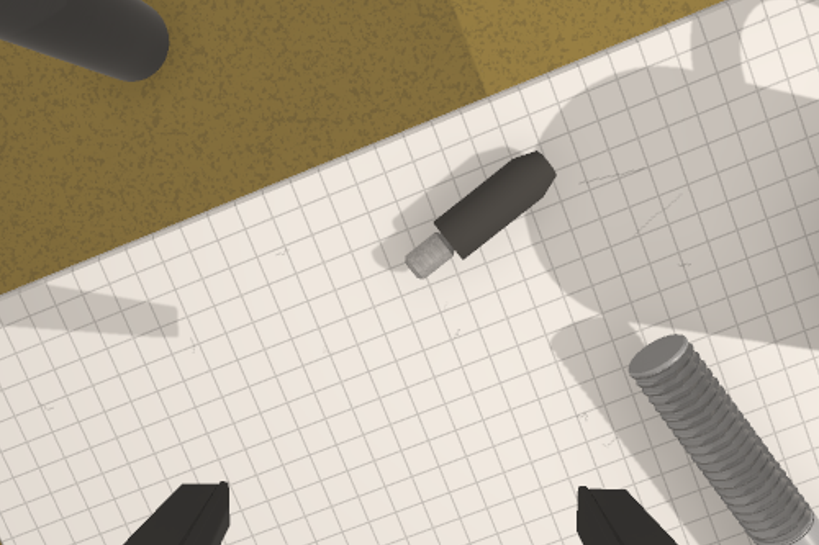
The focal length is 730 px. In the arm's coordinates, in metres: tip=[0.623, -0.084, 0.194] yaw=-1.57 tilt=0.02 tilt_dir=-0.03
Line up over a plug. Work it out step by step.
Plug: pixel (484, 213)
Going straight down, the gripper lands at: (402, 367)
Offset right in the image ~ 0.023 m
Offset up in the image ~ 0.050 m
Image right, in the arm's axes = (cos(yaw), sin(yaw)) = (cos(-1.57), sin(-1.57)) = (0.001, -1.000)
Image up, in the arm's axes = (-sin(yaw), cos(yaw)) = (1.000, 0.001)
Move = offset right * image right + offset up * image up = 0.023 * (0.001, -1.000) + 0.050 * (1.000, 0.001) = (0.050, -0.023) m
New position = tip + move = (0.623, -0.084) + (0.050, -0.023) = (0.673, -0.107) m
Length of the move = sqrt(0.050**2 + (-0.023)**2) = 0.055 m
Already lined up (within 0.02 m)? 0.055 >= 0.02, so no
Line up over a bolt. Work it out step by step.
Bolt: pixel (770, 506)
Going straight down, the gripper lands at: (402, 367)
Offset right in the image ~ 0.106 m
Offset up in the image ~ -0.034 m
Image right, in the arm's axes = (cos(yaw), sin(yaw)) = (cos(-1.57), sin(-1.57)) = (0.001, -1.000)
Image up, in the arm's axes = (-sin(yaw), cos(yaw)) = (1.000, 0.001)
Move = offset right * image right + offset up * image up = 0.106 * (0.001, -1.000) + (-0.034) * (1.000, 0.001) = (-0.034, -0.106) m
New position = tip + move = (0.623, -0.084) + (-0.034, -0.106) = (0.589, -0.190) m
Length of the move = sqrt((-0.034)**2 + (-0.106)**2) = 0.111 m
Already lined up (within 0.02 m)? 0.111 >= 0.02, so no
